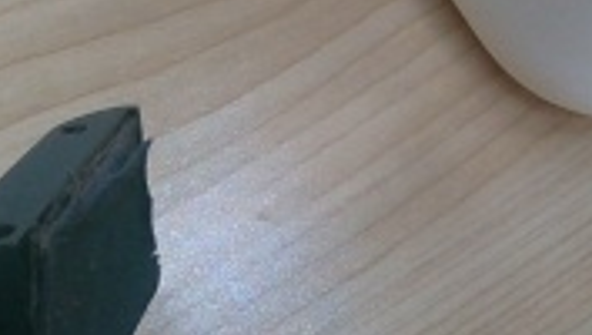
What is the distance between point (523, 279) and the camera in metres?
0.145

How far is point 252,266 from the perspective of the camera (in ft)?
0.454

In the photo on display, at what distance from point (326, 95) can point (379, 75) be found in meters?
0.014

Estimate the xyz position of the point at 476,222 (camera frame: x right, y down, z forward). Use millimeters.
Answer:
(38, 12, 149)

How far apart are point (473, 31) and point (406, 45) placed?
18mm

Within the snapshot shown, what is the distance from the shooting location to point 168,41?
0.521 ft

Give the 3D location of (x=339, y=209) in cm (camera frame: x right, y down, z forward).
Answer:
(0.9, 0.8, 14.6)

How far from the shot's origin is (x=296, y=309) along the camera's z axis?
136 millimetres

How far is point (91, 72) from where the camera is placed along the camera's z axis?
15.3 centimetres

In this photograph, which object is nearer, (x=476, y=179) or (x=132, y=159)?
(x=132, y=159)

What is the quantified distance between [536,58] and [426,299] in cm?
5.6

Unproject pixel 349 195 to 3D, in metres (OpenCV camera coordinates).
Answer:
(0.011, 0.006, 0.148)

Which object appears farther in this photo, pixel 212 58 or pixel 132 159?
pixel 212 58

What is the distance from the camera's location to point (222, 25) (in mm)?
163

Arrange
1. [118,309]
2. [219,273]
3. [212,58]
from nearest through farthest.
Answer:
[118,309], [219,273], [212,58]

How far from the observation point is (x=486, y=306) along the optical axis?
14.1 centimetres

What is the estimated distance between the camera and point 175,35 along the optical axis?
0.160m

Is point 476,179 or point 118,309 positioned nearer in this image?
point 118,309

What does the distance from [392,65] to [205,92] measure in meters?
0.043

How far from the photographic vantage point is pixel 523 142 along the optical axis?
16.1 cm

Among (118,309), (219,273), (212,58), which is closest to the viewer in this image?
(118,309)

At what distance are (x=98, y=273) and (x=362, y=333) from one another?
0.201 ft
